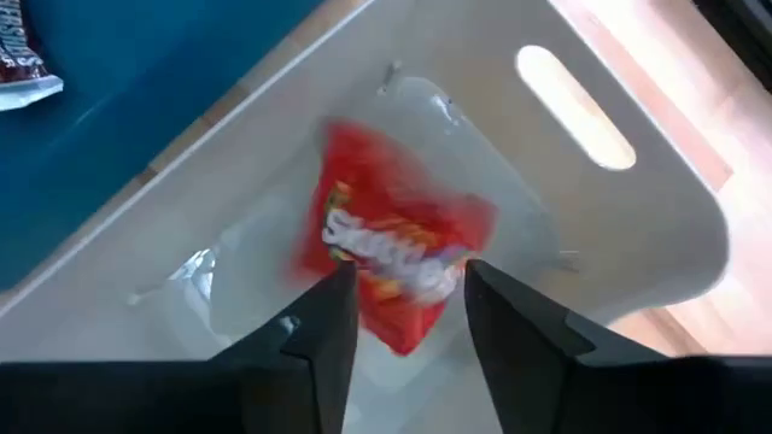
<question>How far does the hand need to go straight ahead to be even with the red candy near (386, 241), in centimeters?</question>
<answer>About 4.4 cm</answer>
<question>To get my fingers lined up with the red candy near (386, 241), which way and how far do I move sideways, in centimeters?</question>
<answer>1.0 cm left</answer>
